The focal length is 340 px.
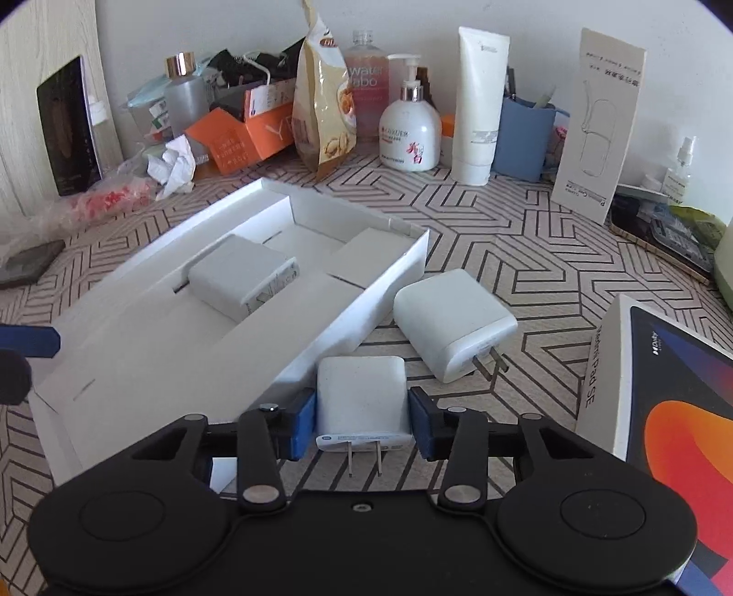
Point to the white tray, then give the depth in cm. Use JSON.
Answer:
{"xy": [137, 321], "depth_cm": 20.5}

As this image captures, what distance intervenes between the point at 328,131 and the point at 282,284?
216mm

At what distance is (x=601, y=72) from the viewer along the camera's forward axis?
0.688ft

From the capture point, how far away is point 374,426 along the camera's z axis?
0.127 m

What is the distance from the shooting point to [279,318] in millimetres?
182

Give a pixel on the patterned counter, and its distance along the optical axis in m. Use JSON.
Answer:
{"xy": [527, 238], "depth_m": 0.291}

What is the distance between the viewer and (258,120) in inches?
13.99

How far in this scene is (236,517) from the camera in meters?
0.050

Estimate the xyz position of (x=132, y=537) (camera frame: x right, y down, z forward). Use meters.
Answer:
(-0.037, 0.035, 0.037)

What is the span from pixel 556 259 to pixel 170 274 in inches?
12.53

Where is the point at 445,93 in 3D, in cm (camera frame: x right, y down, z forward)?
(12.2, -32.5, 40.6)

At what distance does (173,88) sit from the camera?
0.319 m

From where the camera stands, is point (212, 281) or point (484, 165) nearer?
point (212, 281)

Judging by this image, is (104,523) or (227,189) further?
(227,189)

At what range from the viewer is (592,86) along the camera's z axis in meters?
0.228

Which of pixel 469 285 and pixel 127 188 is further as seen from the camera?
pixel 127 188

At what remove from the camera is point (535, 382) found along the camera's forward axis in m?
0.185

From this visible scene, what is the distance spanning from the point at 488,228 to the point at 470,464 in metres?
0.281

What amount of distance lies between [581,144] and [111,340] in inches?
18.61
